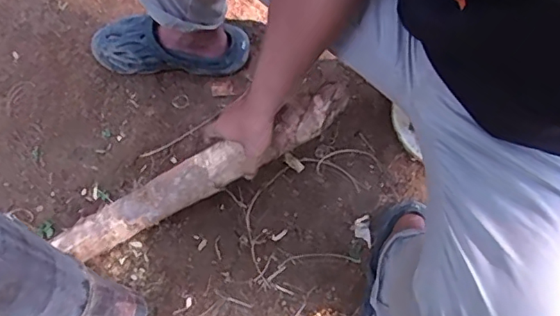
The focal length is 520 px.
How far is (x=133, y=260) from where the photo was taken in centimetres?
86.9

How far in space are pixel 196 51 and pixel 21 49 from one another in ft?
1.197

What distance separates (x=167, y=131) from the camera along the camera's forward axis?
91.9 centimetres

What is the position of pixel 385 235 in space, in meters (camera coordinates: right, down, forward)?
(0.164, 0.121, 0.812)

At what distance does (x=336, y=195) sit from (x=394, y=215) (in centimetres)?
10.2

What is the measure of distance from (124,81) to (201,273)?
0.371 metres

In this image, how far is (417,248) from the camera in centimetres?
67.6

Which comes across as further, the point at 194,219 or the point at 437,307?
the point at 194,219

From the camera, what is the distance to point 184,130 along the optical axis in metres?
0.912

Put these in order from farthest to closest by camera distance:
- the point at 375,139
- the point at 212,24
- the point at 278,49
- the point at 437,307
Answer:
the point at 375,139, the point at 212,24, the point at 278,49, the point at 437,307

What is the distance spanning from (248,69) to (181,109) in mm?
139

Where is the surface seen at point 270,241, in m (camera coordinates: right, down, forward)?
(-0.016, 0.139, 0.861)

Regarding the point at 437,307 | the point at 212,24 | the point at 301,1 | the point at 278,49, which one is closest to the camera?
the point at 437,307

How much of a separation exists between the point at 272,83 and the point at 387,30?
14.1 centimetres

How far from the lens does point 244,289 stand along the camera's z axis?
0.839 m

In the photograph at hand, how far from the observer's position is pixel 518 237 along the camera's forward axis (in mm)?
458

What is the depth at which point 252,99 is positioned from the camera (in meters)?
0.627

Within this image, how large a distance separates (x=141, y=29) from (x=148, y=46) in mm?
33

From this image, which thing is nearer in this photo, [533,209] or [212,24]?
[533,209]

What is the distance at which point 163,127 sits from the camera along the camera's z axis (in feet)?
3.030

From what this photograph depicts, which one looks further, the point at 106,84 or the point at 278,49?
the point at 106,84

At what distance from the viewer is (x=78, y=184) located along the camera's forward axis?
901mm

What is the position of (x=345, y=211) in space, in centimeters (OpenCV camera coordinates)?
(10.9, 8.9, 86.6)
